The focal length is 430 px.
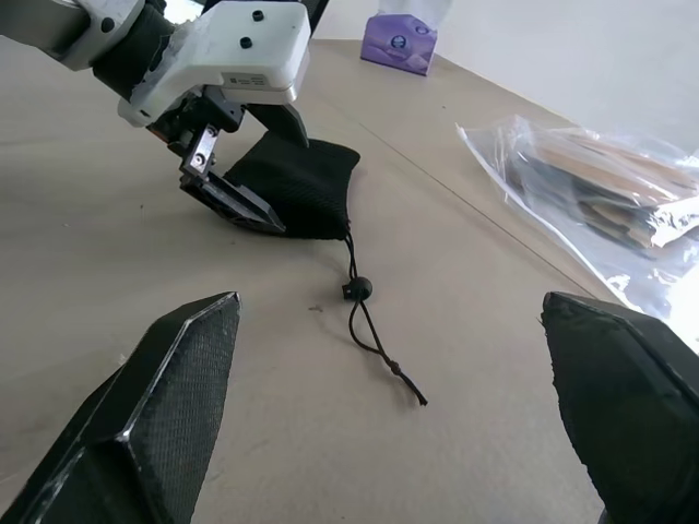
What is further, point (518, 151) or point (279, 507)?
point (518, 151)

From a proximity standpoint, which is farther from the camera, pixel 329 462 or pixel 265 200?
pixel 265 200

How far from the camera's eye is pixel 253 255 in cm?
28.9

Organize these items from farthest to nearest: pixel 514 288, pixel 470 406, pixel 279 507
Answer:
pixel 514 288 → pixel 470 406 → pixel 279 507

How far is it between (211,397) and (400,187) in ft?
1.140

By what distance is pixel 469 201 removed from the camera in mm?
411

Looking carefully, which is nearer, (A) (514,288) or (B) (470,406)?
(B) (470,406)

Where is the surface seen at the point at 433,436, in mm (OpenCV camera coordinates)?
(45, 87, 215)

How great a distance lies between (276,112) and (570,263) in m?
0.266

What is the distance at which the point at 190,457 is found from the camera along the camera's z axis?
0.072 m

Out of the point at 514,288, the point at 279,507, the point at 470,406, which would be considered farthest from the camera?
the point at 514,288

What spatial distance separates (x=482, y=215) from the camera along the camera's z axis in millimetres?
395

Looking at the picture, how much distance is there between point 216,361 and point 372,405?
151 millimetres

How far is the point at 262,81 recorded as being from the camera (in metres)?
0.216

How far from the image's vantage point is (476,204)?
410mm

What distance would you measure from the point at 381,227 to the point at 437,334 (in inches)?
4.39

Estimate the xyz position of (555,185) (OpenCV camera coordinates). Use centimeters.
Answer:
(20.2, -7.4, 40.9)

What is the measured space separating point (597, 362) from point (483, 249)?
286 mm

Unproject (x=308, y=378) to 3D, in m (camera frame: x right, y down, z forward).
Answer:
(-0.019, 0.061, 0.227)

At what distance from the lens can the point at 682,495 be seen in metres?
0.062

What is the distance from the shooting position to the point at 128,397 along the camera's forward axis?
6.1 centimetres

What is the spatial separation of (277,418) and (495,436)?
112 millimetres

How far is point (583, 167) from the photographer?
16.39 inches
